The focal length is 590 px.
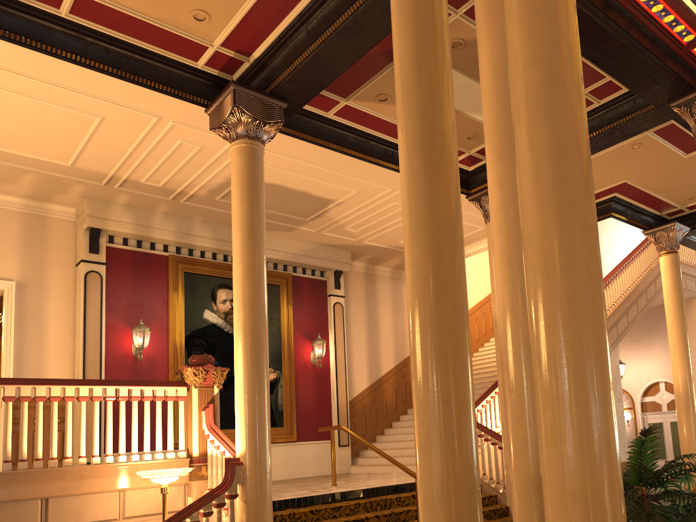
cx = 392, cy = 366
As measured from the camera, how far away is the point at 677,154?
356 inches

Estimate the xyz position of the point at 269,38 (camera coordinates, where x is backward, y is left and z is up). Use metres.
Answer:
(-5.88, 1.29, 3.26)

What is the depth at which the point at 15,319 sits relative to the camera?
911cm

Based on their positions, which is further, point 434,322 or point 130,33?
point 130,33

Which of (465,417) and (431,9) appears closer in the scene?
(465,417)

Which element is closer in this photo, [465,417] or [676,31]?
[465,417]

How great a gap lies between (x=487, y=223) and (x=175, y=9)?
5201mm

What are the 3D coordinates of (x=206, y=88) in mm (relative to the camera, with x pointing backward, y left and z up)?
(-6450, 2090, 3030)

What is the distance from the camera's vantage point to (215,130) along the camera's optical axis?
6.39 meters

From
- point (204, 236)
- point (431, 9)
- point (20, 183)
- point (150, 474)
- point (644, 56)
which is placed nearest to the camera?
point (431, 9)

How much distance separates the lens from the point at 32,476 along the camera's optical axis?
5.71 meters

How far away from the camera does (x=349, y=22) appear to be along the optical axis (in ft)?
17.4

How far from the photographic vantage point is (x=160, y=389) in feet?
21.8

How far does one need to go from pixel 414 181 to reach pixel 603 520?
207 cm

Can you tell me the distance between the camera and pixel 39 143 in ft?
25.5

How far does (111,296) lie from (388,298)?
641cm

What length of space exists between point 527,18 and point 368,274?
11278 mm

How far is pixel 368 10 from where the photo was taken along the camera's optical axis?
5179mm

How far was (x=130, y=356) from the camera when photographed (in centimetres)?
993

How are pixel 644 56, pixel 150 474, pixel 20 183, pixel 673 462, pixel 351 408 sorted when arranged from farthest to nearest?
pixel 351 408 > pixel 20 183 > pixel 644 56 > pixel 150 474 > pixel 673 462

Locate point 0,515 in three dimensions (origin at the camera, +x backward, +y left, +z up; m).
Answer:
(-5.53, 3.67, -1.40)

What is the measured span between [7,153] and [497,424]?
8.48 metres

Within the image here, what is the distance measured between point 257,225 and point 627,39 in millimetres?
4126
